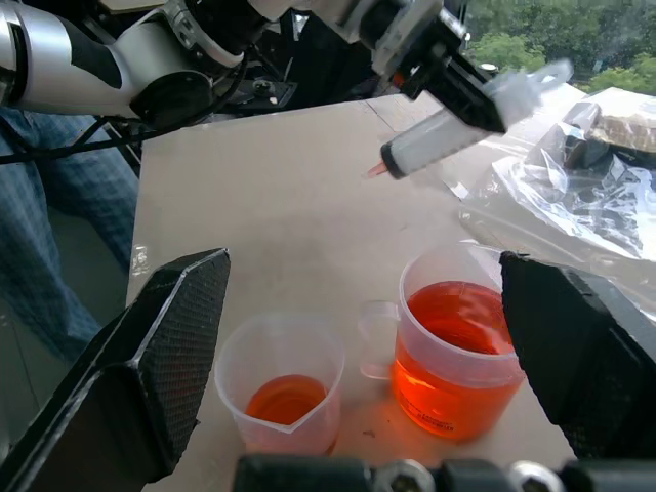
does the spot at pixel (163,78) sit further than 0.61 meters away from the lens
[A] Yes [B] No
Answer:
B
